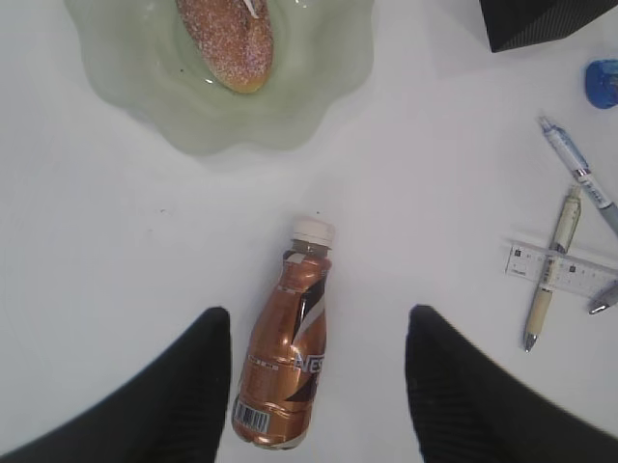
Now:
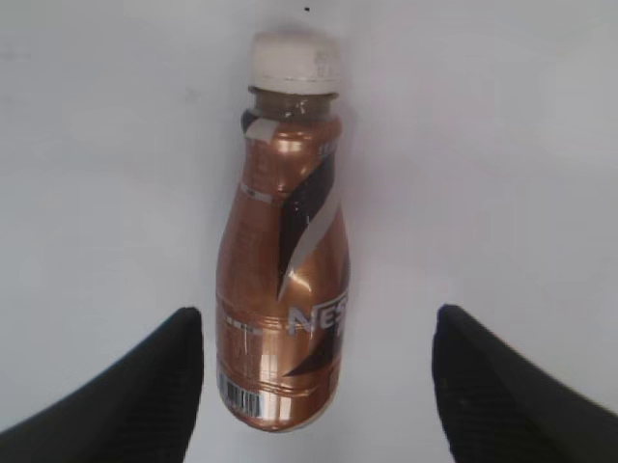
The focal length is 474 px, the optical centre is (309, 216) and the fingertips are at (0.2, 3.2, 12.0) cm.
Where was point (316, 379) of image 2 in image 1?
[301, 409]
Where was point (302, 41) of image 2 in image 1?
[321, 222]
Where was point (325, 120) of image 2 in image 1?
[325, 258]
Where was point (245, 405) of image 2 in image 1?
[256, 423]
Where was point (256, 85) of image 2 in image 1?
[294, 238]
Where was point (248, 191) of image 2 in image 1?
[283, 289]
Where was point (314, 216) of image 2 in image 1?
[313, 306]
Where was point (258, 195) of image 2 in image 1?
[288, 290]
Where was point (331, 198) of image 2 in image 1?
[322, 301]
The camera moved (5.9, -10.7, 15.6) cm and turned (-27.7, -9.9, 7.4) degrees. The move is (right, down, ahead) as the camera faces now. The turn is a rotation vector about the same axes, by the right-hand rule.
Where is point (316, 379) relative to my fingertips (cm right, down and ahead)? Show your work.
Same point in image 1: (301, 409)
Lens distortion: small
Without the rotation = (301, 409) rotated by (27.7, 9.9, -7.4) degrees = (392, 165)
Parallax in y = 165 - 379 = -214 px
Pixels from centre = 165 - 216 = -51 px
Depth = (focal length * move down - pixels from centre * move ahead) / parallax = (474 * (-10.7) - (-51) * 15.6) / (-214) = (-5071.8 - (-795.6)) / (-214) = -4276.2 / (-214) = 20.0 cm
Right of the camera = (x - centre x) * depth / focal length = (316 - 309) * 20.0 / 474 = 0.3 cm
Down from the camera = (y - centre y) * depth / focal length = (379 - 216) * 20.0 / 474 = 6.9 cm
Offset = (right, down, depth) - fingertips = (0.3, 6.9, 20.0) - (0.2, 3.2, 12.0) = (0.1, 3.7, 8.0) cm
If I closed now, would that point be between the fingertips? no
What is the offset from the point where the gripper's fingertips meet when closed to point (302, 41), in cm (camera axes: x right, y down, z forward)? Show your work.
Same point in image 1: (321, 222)
Lens distortion: small
Without the rotation = (321, 222) rotated by (27.7, 9.9, -7.4) degrees = (397, -36)
Parallax in x = 397 - 302 = 95 px
Pixels from centre = 397 - 309 = 88 px
Depth = (focal length * move right - pixels from centre * move ahead) / parallax = (474 * 5.9 - 88 * 15.6) / 95 = (2796.6 - 1372.8) / 95 = 1423.8 / 95 = 15.0 cm
Right of the camera = (x - centre x) * depth / focal length = (302 - 309) * 15.0 / 474 = -0.2 cm
Down from the camera = (y - centre y) * depth / focal length = (41 - 216) * 15.0 / 474 = -5.5 cm
Offset = (right, down, depth) - fingertips = (-0.2, -5.5, 15.0) - (0.2, 3.2, 12.0) = (-0.4, -8.7, 3.0) cm
If I closed now, would that point be between the fingertips? no
